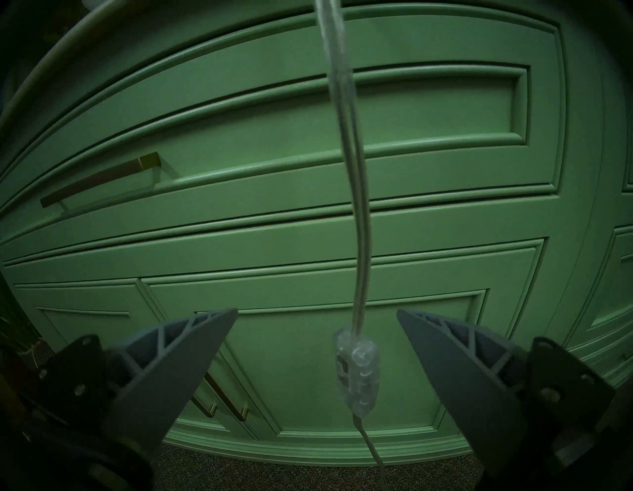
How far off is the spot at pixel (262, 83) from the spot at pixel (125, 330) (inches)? about 13.9 inches
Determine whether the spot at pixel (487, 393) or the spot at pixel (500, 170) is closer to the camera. the spot at pixel (487, 393)
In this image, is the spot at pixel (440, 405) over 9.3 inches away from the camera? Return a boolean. true
